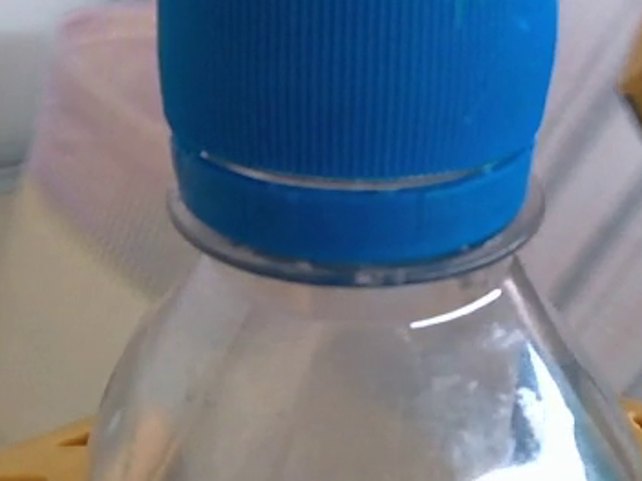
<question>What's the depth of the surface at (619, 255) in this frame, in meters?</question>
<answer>approximately 0.686 meters</answer>
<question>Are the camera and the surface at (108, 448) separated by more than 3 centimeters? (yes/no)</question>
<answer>yes</answer>
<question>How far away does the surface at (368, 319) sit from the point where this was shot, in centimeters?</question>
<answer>approximately 5.4 centimeters</answer>
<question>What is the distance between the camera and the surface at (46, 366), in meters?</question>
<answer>approximately 0.490 meters</answer>
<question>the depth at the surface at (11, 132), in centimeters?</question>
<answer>approximately 86.0 centimeters</answer>
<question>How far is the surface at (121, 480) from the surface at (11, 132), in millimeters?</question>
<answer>approximately 883 millimeters</answer>
